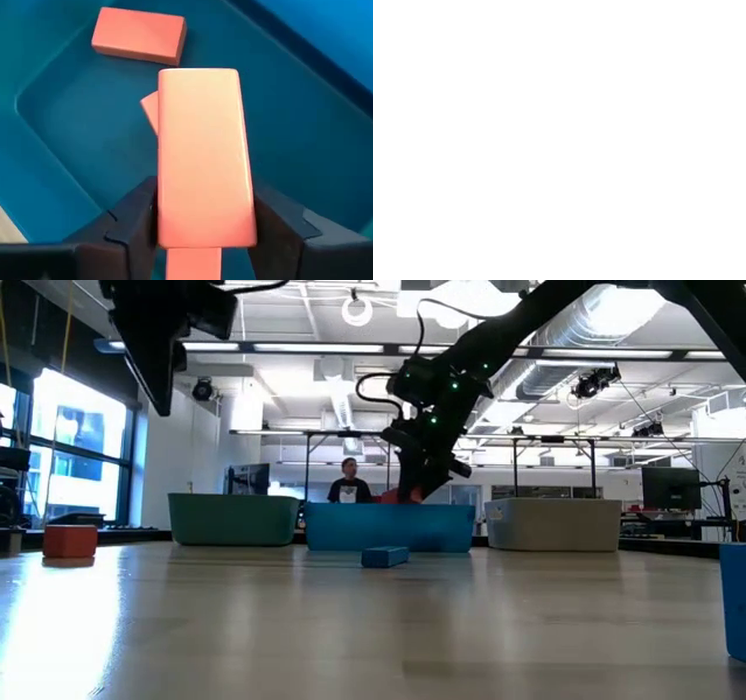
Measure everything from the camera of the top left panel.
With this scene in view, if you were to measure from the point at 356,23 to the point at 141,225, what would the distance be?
0.144 metres

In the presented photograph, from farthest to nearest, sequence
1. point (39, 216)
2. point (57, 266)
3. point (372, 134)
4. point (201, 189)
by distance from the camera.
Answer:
1. point (372, 134)
2. point (39, 216)
3. point (201, 189)
4. point (57, 266)

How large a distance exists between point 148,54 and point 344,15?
11.4 centimetres

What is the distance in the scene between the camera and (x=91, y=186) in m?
0.190

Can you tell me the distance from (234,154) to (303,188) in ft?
0.360

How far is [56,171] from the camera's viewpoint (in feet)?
0.611

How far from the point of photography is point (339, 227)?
6.8 centimetres

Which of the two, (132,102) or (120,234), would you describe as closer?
(120,234)

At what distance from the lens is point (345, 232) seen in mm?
64

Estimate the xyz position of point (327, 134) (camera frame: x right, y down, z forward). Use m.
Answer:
(0.091, -0.003, 0.181)

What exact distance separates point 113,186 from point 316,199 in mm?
133

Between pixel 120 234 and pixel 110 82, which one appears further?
pixel 110 82

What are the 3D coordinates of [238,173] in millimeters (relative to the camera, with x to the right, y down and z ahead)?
(16, 10, 86)

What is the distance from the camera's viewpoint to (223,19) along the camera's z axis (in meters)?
0.197

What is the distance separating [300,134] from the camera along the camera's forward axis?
0.599 feet

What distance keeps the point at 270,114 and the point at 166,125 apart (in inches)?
4.52

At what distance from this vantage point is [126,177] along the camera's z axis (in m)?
0.188

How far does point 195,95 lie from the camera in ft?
0.310

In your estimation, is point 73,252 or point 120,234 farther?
point 120,234

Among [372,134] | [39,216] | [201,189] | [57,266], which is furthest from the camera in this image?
[372,134]

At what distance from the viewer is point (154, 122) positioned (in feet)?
0.513

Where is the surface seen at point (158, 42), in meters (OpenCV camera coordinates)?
(-0.019, -0.065, 0.181)

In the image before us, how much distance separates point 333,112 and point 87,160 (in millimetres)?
171
